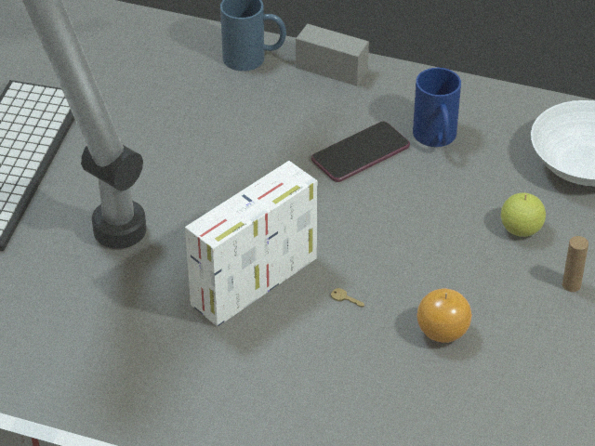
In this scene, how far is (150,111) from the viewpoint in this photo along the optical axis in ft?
8.186

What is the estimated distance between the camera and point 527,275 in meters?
2.236

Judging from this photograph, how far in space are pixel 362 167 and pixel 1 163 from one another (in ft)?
1.800

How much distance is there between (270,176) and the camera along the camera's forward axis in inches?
84.99

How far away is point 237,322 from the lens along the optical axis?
2172 millimetres

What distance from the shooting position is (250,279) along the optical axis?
2163 millimetres

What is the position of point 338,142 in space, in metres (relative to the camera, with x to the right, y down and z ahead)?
(0.064, -0.124, 2.429)

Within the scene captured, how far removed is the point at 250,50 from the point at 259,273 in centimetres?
50.9

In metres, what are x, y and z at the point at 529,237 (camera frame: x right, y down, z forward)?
(0.339, 0.021, 2.290)

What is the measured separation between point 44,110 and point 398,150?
0.562m

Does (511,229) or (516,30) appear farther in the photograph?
(516,30)

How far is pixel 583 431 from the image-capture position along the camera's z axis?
6.677ft

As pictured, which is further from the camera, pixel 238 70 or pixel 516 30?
pixel 516 30

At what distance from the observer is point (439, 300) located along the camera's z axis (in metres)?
2.110

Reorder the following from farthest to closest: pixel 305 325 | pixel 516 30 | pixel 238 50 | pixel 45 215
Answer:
pixel 516 30, pixel 238 50, pixel 45 215, pixel 305 325

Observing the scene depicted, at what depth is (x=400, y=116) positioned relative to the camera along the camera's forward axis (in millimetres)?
2485

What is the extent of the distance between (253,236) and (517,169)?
0.496 meters

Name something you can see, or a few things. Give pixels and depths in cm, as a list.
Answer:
- mug (436,107): 237.7 cm
- key (343,295): 220.3 cm
